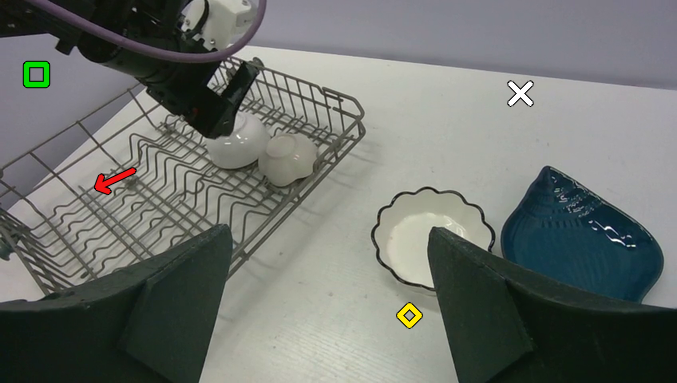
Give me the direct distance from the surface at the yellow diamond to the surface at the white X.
443mm
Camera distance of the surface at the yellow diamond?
400mm
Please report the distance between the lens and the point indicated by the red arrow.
609mm
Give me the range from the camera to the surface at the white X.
602mm
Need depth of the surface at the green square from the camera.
642mm
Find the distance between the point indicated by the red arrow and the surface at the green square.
255mm
